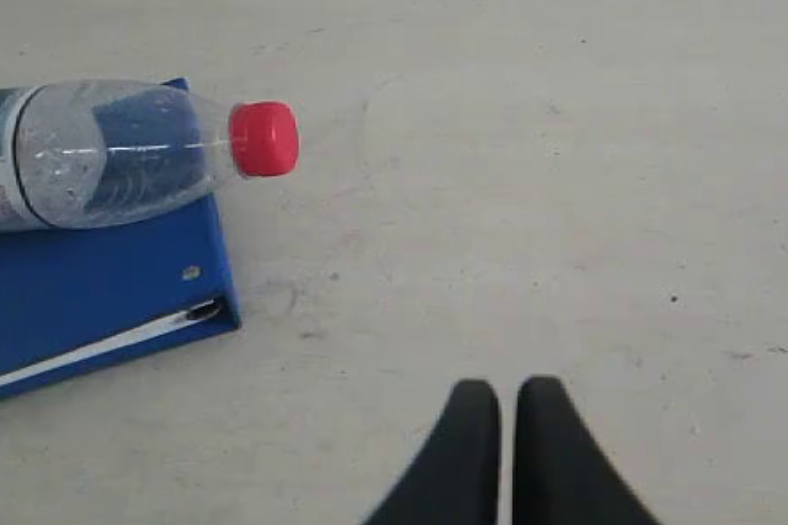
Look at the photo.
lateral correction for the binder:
left
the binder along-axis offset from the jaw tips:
22.6 centimeters
